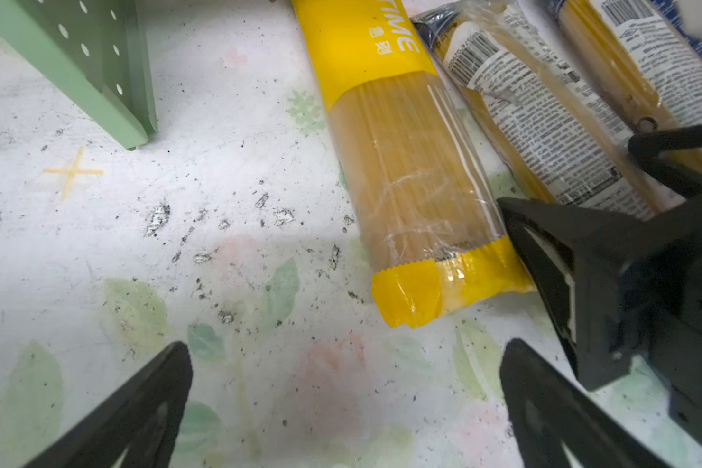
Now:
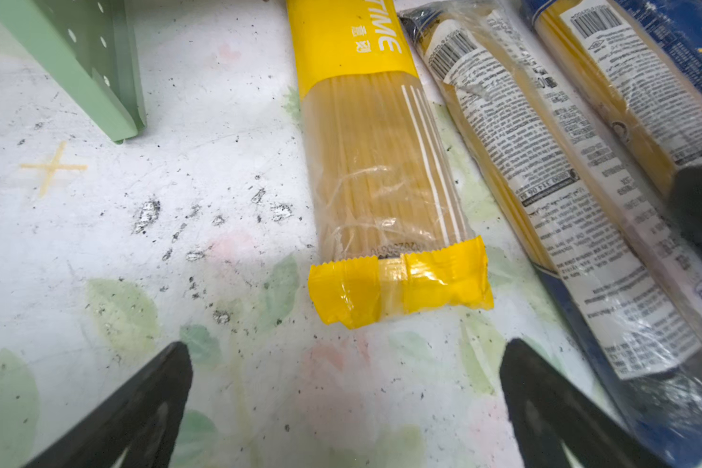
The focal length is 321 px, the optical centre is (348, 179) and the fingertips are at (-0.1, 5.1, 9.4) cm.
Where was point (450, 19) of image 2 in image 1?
[467, 21]
